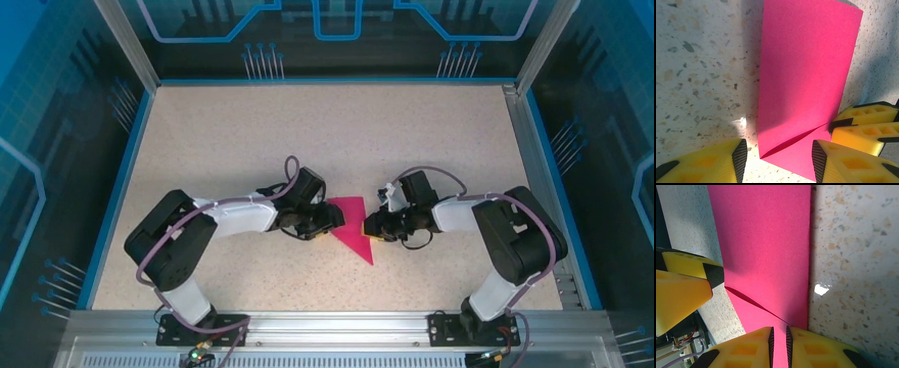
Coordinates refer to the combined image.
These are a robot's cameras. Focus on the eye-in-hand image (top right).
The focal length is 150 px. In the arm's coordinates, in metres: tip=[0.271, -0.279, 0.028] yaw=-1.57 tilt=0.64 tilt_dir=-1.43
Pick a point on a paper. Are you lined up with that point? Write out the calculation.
Paper: pixel (804, 68)
Going straight down, the gripper lands at: (766, 132)
Gap right in the picture ~ 0.033 m
Gap up in the picture ~ 0.042 m
Picture right, in the arm's axes = (cos(yaw), sin(yaw)) = (cos(-1.57), sin(-1.57)) = (0.001, -1.000)
Picture up, in the arm's axes = (-sin(yaw), cos(yaw)) = (1.000, 0.001)
Move = gap right * picture right + gap up * picture up = 0.033 * (0.001, -1.000) + 0.042 * (1.000, 0.001) = (0.042, -0.033) m
Goal = tip + move = (0.271, -0.279) + (0.042, -0.033) = (0.313, -0.312) m
Length of the move = sqrt(0.042**2 + (-0.033)**2) = 0.053 m
Lined up (within 0.02 m)? 0.053 >= 0.02, so no
